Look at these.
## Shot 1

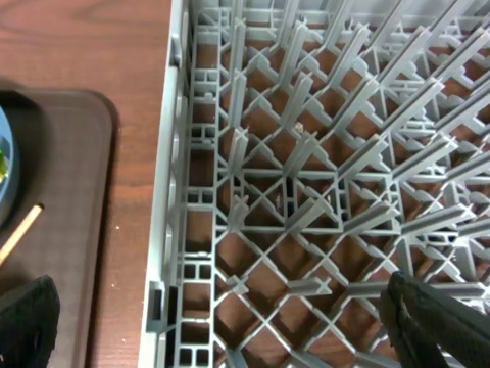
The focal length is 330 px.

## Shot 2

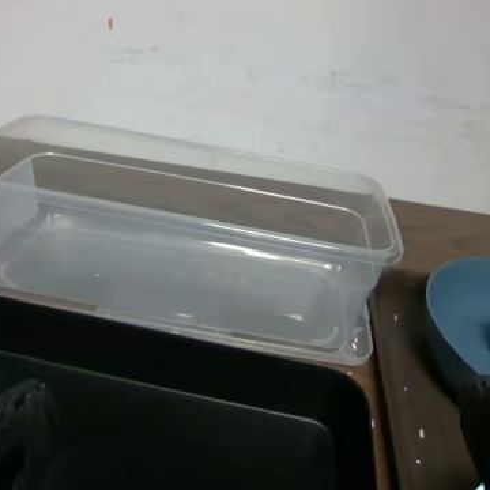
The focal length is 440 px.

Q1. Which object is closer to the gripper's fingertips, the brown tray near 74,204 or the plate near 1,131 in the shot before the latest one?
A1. The brown tray.

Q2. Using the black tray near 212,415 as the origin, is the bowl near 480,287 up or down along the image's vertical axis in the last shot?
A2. Up.

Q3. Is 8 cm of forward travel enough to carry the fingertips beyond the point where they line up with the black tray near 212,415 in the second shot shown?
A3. Nope.

